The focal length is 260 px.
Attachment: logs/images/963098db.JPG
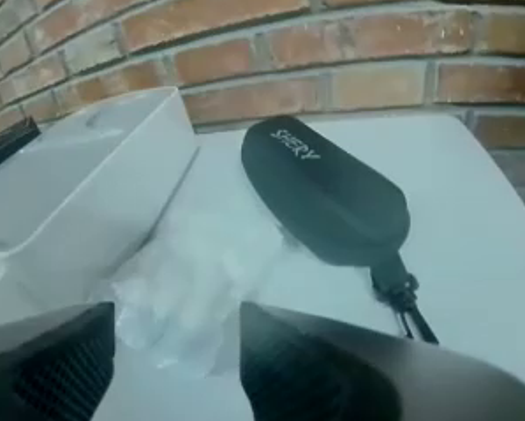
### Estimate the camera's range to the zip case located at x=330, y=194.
149 mm

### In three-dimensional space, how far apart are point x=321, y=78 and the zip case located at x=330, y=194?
198 mm

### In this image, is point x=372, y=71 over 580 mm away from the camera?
nope

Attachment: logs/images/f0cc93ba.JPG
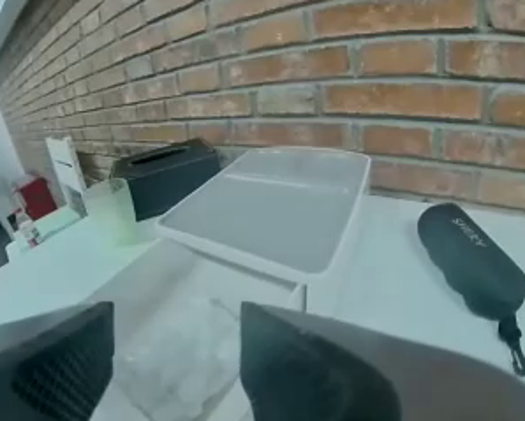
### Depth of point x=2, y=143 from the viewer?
1580 mm

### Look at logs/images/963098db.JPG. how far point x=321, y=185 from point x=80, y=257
151 mm

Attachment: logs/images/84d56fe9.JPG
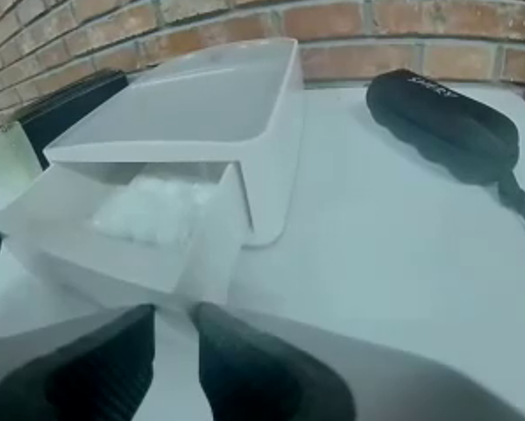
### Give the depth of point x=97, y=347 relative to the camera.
66 mm

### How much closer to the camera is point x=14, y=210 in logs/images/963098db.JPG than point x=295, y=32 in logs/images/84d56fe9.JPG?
196 mm

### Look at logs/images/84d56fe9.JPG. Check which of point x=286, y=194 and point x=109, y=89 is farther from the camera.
point x=109, y=89

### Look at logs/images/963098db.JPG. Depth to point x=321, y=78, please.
287 mm

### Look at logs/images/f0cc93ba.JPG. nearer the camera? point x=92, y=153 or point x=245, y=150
point x=245, y=150

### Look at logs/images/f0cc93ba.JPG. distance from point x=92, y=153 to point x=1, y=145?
1831 mm

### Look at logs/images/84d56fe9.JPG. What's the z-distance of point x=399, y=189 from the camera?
213 mm

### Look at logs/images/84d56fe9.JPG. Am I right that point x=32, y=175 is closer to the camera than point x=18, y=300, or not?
nope

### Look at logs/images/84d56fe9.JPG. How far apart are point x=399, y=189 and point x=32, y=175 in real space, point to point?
400 mm

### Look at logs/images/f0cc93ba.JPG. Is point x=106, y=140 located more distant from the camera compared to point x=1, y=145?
nope

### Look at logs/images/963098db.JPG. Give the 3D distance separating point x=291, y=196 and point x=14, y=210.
184 mm

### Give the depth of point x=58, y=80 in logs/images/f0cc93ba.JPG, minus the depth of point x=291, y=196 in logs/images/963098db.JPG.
575 mm

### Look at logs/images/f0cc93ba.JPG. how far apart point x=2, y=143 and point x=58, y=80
1746 mm

